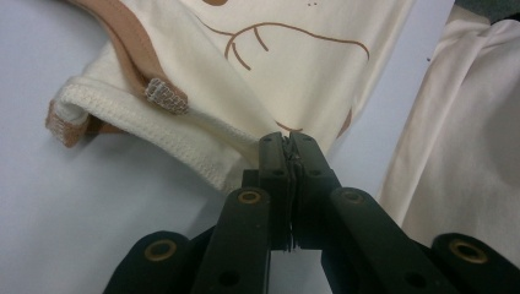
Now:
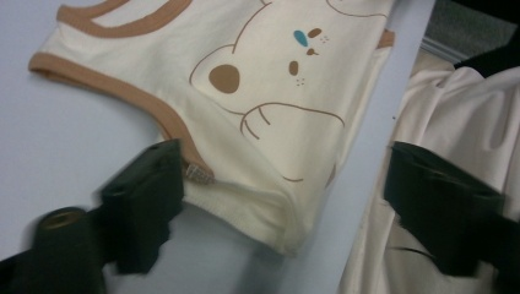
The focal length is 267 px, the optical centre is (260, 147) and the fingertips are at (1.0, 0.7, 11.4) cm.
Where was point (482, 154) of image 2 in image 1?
out of view
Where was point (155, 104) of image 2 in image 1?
[105, 1]
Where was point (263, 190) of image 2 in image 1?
[250, 135]
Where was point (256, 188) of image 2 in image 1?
[242, 131]
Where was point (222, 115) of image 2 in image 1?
[202, 31]
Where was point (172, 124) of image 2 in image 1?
[127, 29]
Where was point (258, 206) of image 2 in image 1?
[240, 155]
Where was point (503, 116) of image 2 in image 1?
out of view
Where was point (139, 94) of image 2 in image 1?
out of view
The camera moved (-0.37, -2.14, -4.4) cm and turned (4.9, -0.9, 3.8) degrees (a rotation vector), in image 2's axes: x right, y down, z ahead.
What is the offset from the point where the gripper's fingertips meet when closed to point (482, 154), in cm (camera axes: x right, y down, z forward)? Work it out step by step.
Match in image 1: out of view, so can't triangulate
Estimated depth ≈ 17.7 cm
Right of the camera ≈ 14.9 cm
Down from the camera ≈ 0.5 cm
Offset = (right, down, depth) - fingertips = (14.9, 0.5, 17.7) - (1.0, 0.7, 11.4) = (13.9, -0.2, 6.3) cm
Would the fingertips close on that exact spot? no
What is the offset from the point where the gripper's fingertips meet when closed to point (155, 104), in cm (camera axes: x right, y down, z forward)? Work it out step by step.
Match in image 1: (105, 1)
Lens distortion: small
With the camera's turn undone = (105, 1) rotated by (-4.9, 0.9, -3.8) degrees = (108, 40)
Parallax in y = 40 - 104 = -64 px
Pixels from centre = 40 - 147 = -107 px
Depth = (focal length × move down - pixels from centre × move ahead) / parallax = (267 × (-2.14) - (-107) × (-4.4)) / (-64) = (-571.38 - 470.8) / (-64) = -1042.18 / (-64) = 16.3 cm
Right of the camera = (x - centre x) × depth / focal length = (155 - 260) × 16.3 / 267 = -6.4 cm
Down from the camera = (y - centre y) × depth / focal length = (104 - 147) × 16.3 / 267 = -2.6 cm
Offset = (right, down, depth) - fingertips = (-6.4, -2.6, 16.3) - (1.0, 0.7, 11.4) = (-7.4, -3.3, 4.9) cm
Would the fingertips close on that exact spot? no
